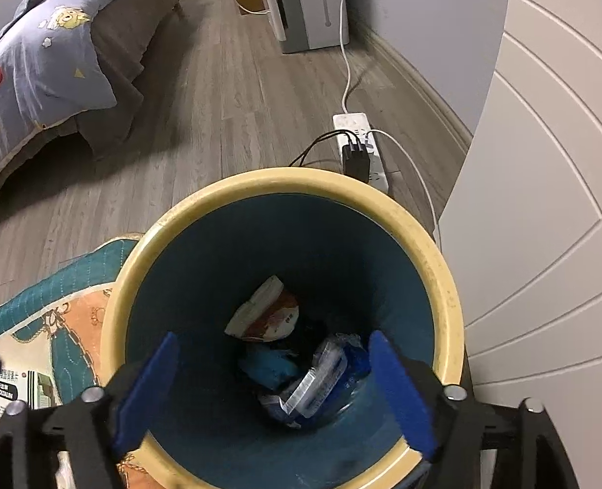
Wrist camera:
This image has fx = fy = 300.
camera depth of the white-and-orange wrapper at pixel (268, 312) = 35.6 cm
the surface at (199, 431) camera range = 21.0 cm
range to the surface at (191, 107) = 76.8 cm
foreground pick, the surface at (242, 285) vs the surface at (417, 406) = the surface at (417, 406)
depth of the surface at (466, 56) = 39.9 cm
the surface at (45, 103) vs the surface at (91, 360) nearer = the surface at (91, 360)
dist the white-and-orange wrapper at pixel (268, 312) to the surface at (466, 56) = 54.8 cm
